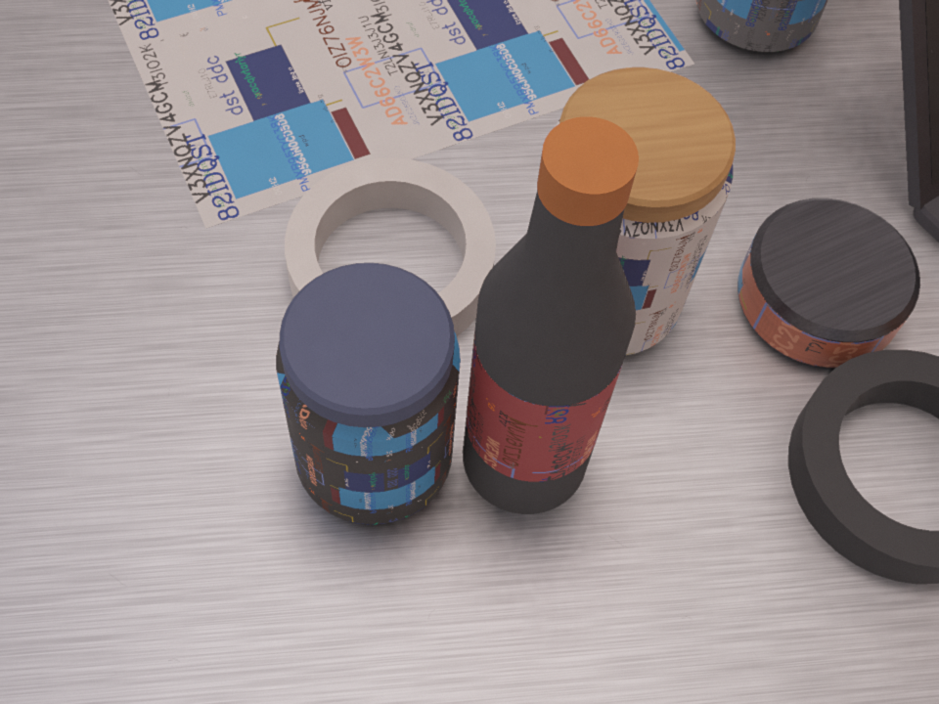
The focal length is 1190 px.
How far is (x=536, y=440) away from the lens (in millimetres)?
484

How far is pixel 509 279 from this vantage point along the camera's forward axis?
424 mm

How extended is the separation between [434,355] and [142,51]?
32.8cm

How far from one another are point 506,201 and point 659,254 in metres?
0.148

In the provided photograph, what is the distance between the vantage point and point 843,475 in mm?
548

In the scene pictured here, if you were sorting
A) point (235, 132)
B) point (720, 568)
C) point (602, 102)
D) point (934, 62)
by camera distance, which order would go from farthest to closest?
1. point (235, 132)
2. point (934, 62)
3. point (720, 568)
4. point (602, 102)

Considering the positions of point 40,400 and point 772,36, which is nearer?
point 40,400

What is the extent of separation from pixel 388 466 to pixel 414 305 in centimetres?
6.9

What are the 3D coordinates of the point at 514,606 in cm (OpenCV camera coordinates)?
(2.0, 11.4, 53.5)

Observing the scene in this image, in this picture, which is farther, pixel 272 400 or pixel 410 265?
pixel 410 265

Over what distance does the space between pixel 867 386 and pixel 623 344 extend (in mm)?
187

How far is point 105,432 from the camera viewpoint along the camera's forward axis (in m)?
0.566

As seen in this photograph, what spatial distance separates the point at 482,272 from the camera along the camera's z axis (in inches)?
23.28

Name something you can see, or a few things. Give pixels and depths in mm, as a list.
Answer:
- jar [370,390]: 453 mm

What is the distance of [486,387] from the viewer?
0.470m

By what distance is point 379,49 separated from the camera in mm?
689

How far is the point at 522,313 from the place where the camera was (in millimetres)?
422

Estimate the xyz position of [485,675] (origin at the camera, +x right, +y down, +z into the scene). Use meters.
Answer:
(0.007, 0.141, 0.520)
